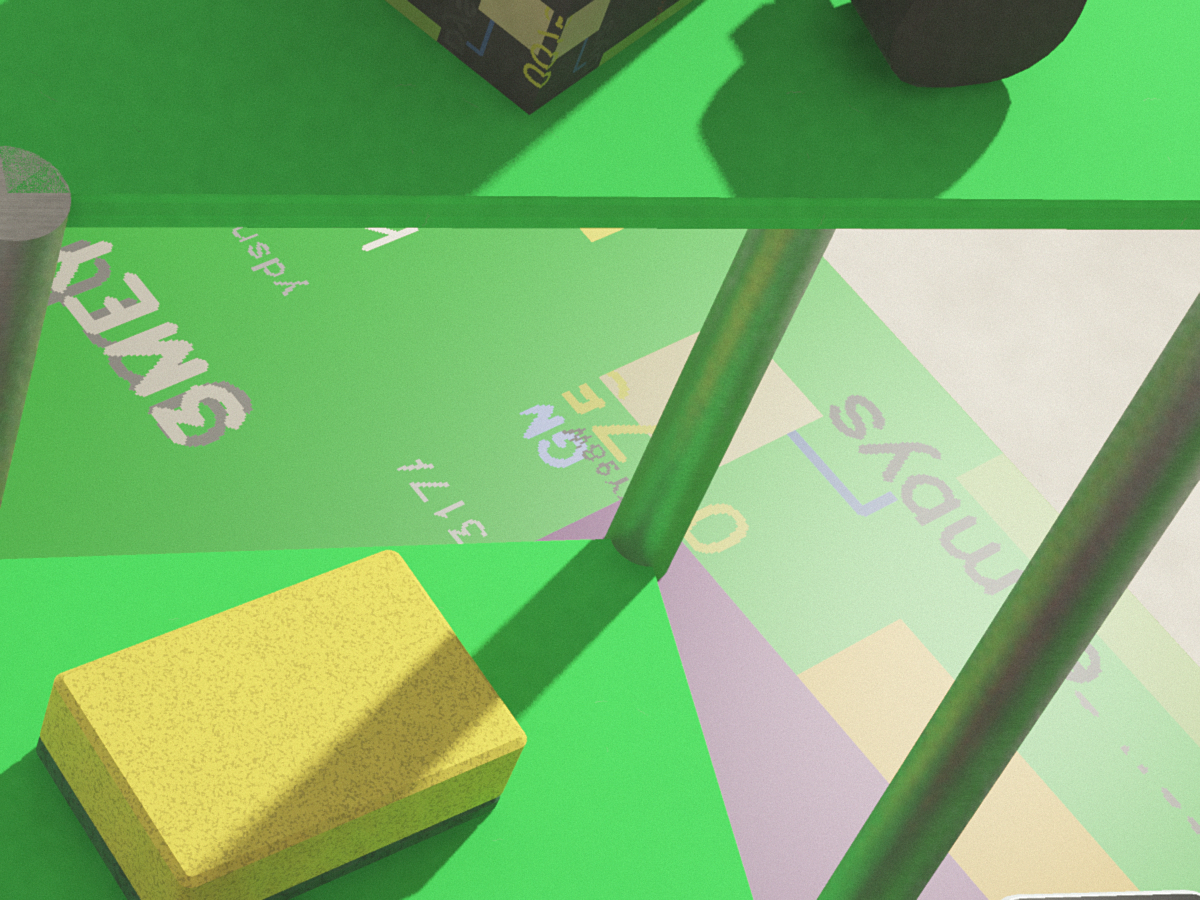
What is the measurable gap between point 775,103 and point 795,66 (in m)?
0.012

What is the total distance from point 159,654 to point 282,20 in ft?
0.962

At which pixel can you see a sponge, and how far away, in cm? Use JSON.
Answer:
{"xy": [280, 740], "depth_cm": 83.1}

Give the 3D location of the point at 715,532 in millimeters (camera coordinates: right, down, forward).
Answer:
(34, 24, 970)

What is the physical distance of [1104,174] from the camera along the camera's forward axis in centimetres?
61.3

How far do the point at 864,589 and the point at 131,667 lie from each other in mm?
240

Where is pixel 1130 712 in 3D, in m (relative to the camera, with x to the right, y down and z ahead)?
(0.155, 0.077, 0.971)

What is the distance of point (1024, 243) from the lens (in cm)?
228.9

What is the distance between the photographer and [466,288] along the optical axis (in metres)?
1.002

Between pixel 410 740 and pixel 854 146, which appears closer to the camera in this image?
pixel 854 146

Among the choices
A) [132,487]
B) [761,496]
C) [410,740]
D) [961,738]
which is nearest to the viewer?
[961,738]

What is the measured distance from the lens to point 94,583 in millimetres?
887

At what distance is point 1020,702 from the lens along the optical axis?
73.5 cm

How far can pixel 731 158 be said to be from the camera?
1.930 feet

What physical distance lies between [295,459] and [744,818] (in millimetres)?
164

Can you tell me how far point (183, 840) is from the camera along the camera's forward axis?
0.805 meters

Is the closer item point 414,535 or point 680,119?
point 680,119

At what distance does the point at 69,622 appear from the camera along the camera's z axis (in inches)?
34.51
